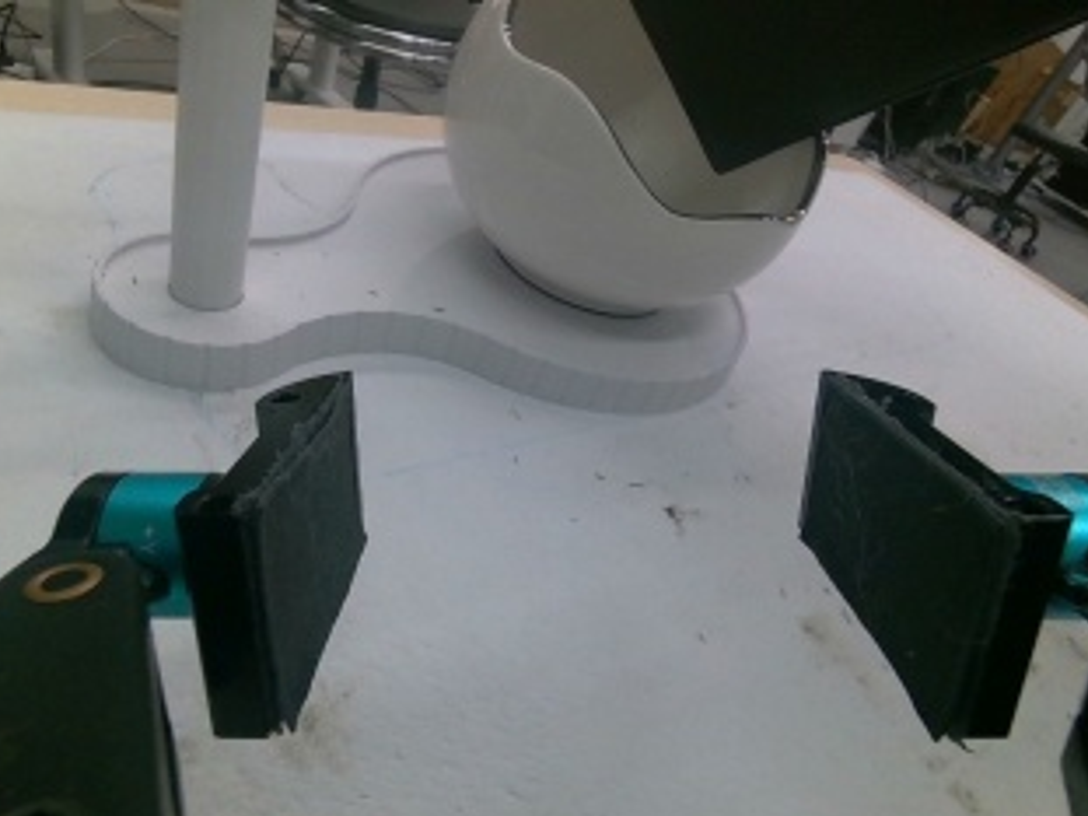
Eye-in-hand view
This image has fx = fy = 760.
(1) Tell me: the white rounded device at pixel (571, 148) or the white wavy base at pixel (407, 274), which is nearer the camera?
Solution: the white rounded device
